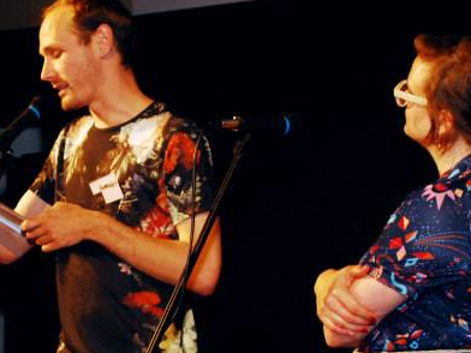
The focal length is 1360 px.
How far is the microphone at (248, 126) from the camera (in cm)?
252.5
